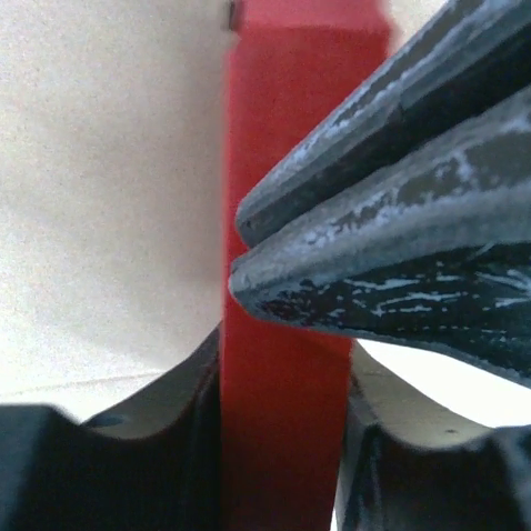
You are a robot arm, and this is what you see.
Query: What's the distance between the gripper's fingertips and the red strip?
Result: 98mm
